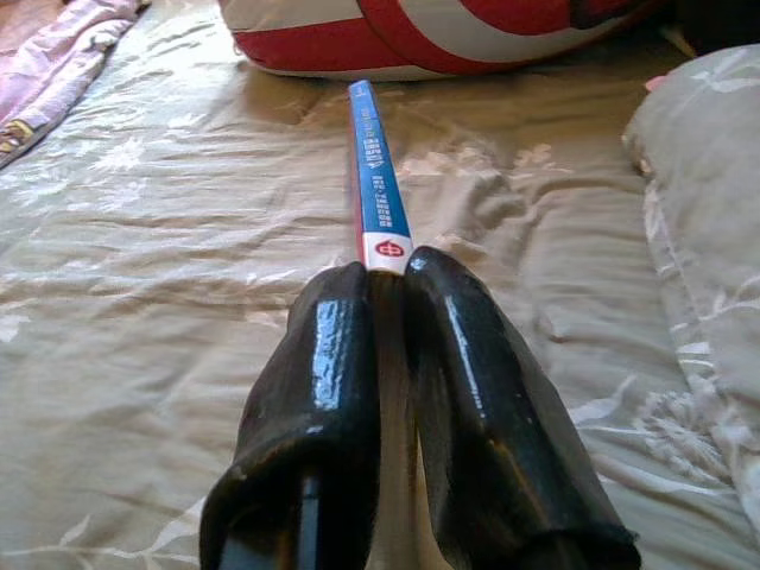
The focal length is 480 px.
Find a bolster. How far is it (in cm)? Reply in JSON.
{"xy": [416, 29], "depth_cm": 58.9}
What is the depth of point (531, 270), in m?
0.42
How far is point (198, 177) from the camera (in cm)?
59.4
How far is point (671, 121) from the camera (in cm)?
42.5
